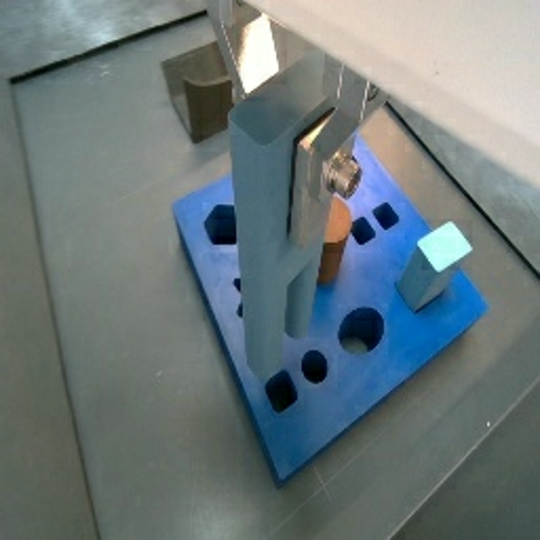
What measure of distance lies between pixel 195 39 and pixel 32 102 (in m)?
0.264

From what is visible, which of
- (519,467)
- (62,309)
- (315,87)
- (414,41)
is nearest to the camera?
(414,41)

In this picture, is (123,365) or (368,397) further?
(123,365)

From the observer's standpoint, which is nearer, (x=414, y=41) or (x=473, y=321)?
(x=414, y=41)

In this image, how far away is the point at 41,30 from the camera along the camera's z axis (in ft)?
1.650

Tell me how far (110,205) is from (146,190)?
45 millimetres

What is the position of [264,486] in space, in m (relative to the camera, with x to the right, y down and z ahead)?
(0.001, 0.140, 0.286)

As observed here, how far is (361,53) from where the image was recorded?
0.075 meters

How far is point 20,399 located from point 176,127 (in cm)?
31.8

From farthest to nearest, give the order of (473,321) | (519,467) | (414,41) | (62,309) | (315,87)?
(62,309) > (473,321) > (519,467) > (315,87) > (414,41)

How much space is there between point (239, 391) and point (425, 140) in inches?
14.55

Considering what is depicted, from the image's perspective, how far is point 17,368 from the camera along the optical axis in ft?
0.943

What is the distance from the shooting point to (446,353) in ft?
1.113

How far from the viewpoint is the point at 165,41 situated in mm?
562

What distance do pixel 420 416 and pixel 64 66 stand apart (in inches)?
24.61

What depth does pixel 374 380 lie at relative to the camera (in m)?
0.275

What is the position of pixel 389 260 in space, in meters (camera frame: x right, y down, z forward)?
(0.123, -0.009, 0.324)

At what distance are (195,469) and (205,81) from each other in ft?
1.347

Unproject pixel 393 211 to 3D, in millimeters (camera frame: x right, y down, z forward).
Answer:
(139, -49, 354)

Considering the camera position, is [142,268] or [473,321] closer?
[473,321]

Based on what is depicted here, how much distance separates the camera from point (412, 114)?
1.568 ft

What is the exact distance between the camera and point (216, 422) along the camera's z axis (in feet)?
1.005

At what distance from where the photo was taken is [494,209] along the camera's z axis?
0.408 m
